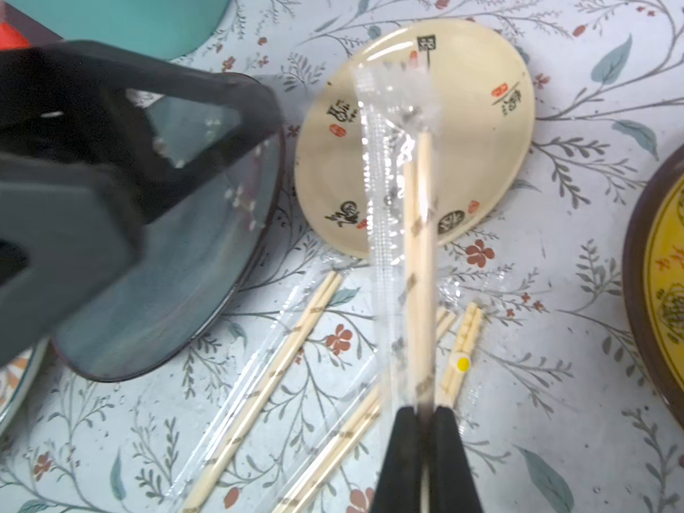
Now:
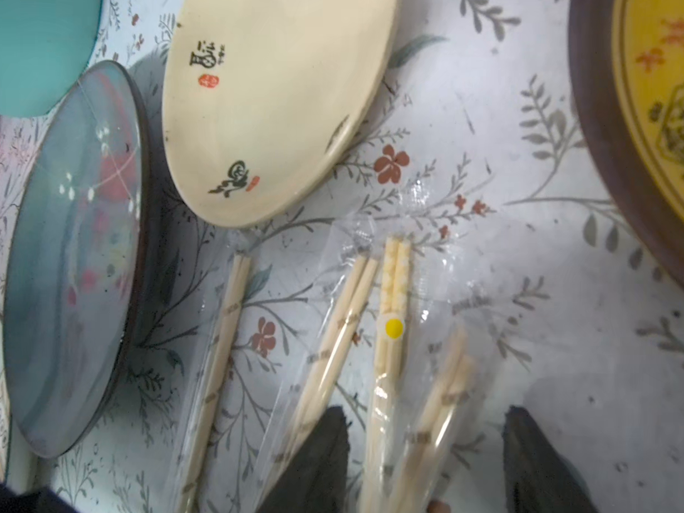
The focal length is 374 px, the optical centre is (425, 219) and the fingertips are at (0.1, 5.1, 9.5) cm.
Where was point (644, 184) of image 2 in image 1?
[647, 330]
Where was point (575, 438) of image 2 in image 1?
[572, 467]
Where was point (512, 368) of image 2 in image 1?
[539, 414]
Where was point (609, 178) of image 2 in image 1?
[631, 321]
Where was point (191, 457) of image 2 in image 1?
[244, 417]
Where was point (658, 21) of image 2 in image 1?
[671, 245]
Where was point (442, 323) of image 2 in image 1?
[494, 371]
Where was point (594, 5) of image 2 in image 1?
[643, 224]
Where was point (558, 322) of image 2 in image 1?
[575, 393]
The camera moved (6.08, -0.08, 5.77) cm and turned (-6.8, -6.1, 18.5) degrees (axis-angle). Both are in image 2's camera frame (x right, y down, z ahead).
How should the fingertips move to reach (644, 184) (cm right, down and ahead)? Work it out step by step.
Same point in image 1: (647, 330)
Lens distortion: small
Without the rotation = (647, 330) rotated by (6.8, 6.1, -18.5) degrees = (718, 204)
Disparity in x = 718 - 644 = 74 px
Pixels from centre = 718 - 425 = 293 px
Depth = (focal length × move right - pixels from centre × move ahead) / disparity = (374 × 6.08 - 293 × 5.77) / 74 = (2273.92 - 1690.61) / 74 = 583.31 / 74 = 7.9 cm
Right of the camera = (x - centre x) × depth / focal length = (644 - 425) × 7.9 / 374 = 4.6 cm
Down from the camera = (y - centre y) × depth / focal length = (184 - 219) × 7.9 / 374 = -0.7 cm
From the fingertips = (right, down, depth) - fingertips = (4.6, -0.7, 7.9) - (0.1, 5.1, 9.5) = (4.5, -5.8, -1.6) cm
Between the fingers? no
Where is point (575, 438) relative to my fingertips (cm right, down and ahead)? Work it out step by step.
Same point in image 1: (572, 467)
Lens distortion: small
Without the rotation = (572, 467) rotated by (6.8, 6.1, -18.5) degrees = (674, 357)
Disparity in x = 674 - 575 = 99 px
Pixels from centre = 674 - 425 = 249 px
Depth = (focal length × move right - pixels from centre × move ahead) / disparity = (374 × 6.08 - 249 × 5.77) / 99 = (2273.92 - 1436.73) / 99 = 837.19 / 99 = 8.5 cm
Right of the camera ≈ 3.4 cm
Down from the camera ≈ 4.7 cm
From the fingertips = (right, down, depth) - fingertips = (3.4, 4.7, 8.5) - (0.1, 5.1, 9.5) = (3.3, -0.4, -1.0) cm
Between the fingers? maybe
